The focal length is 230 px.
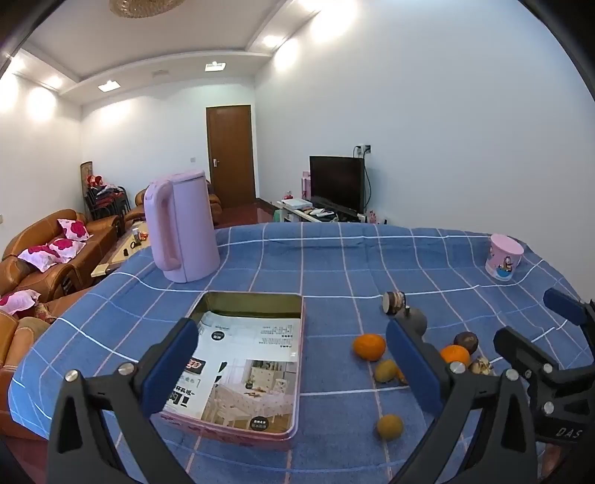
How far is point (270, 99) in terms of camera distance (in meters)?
3.013

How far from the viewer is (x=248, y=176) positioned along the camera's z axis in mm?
4235

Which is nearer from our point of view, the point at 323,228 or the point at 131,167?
the point at 323,228

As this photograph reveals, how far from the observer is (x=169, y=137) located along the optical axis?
3273mm

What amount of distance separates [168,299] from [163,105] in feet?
14.291

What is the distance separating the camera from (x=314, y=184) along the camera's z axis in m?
2.169

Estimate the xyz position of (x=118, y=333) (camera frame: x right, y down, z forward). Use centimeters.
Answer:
(-27.6, 12.6, 26.9)

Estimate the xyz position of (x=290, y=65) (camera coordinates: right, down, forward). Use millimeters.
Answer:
(-4, -2508, 2246)

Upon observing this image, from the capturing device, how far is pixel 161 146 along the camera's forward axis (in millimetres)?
3258

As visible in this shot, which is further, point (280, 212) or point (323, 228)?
point (280, 212)

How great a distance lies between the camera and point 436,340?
25.5cm

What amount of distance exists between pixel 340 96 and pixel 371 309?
207.5 cm

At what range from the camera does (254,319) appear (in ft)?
1.071

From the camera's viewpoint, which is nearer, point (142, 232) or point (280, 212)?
point (142, 232)

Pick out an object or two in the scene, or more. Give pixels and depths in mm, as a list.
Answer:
- pink tin box [273, 378]: 231 mm
- pink kettle [180, 227]: 389 mm

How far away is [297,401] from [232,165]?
14.458 ft

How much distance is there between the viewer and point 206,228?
44.1 centimetres

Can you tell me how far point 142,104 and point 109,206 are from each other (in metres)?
1.953
